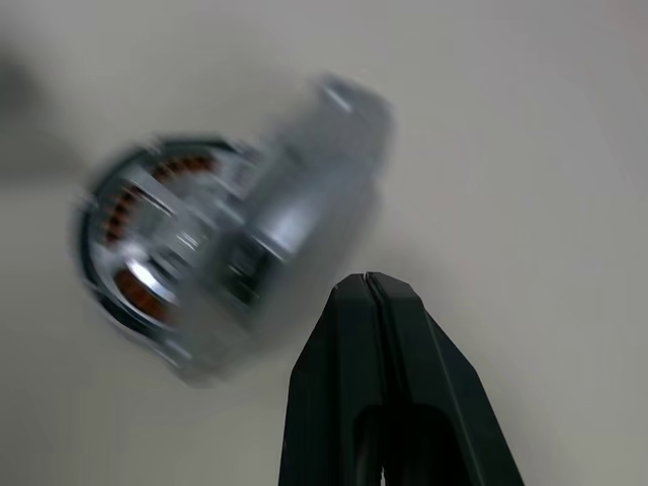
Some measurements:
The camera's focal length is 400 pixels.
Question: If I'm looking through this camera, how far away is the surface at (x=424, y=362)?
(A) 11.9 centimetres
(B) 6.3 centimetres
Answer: B

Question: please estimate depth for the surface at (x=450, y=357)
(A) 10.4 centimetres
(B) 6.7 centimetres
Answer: B

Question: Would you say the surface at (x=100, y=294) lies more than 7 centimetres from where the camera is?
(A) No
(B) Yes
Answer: B

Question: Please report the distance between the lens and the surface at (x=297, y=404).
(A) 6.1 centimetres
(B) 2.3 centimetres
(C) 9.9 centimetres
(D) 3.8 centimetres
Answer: A

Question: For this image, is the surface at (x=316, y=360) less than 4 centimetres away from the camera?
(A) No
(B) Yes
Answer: A

